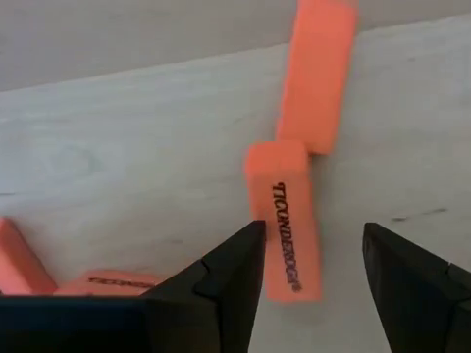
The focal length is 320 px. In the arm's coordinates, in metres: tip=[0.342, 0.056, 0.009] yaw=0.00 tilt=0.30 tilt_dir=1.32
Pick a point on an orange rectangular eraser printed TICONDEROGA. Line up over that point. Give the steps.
Orange rectangular eraser printed TICONDEROGA: at (277, 160)
Going straight down, the gripper lands at: (311, 233)
Error right in the picture ≈ -0.012 m
Error up in the picture ≈ 0.026 m
Picture right, in the arm's axes = (cos(yaw), sin(yaw)) = (cos(0.00), sin(0.00)) = (1.000, 0.000)
Picture up, in the arm's axes = (-sin(yaw), cos(yaw)) = (0.000, 1.000)
Move = error right * picture right + error up * picture up = -0.012 * (1.000, 0.000) + 0.026 * (0.000, 1.000) = (-0.012, 0.026) m
Target = tip + move = (0.342, 0.056) + (-0.012, 0.026) = (0.330, 0.082) m
Distance to move = sqrt((-0.012)^2 + 0.026^2) = 0.029 m
Already lined up (within 0.02 m)? 0.029 >= 0.02, so no
